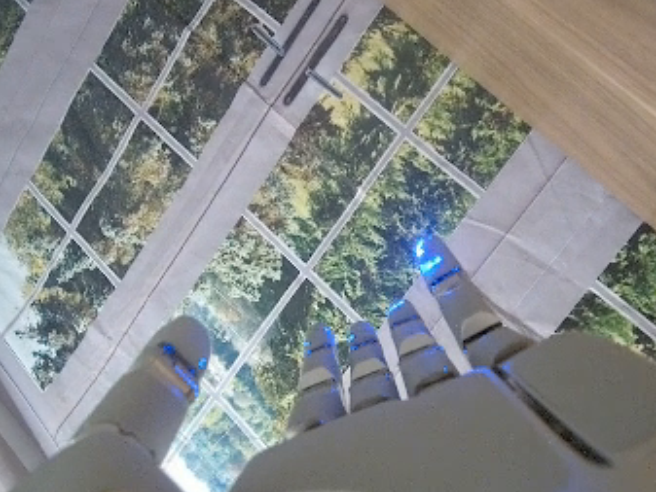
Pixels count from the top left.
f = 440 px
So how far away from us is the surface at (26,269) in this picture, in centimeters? About 70.5 centimeters
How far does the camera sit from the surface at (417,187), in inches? About 20.3 inches
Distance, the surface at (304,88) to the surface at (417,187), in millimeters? About 188 millimeters
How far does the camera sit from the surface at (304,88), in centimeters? About 57.5 centimeters
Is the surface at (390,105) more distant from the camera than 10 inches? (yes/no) Yes
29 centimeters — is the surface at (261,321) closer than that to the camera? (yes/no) No
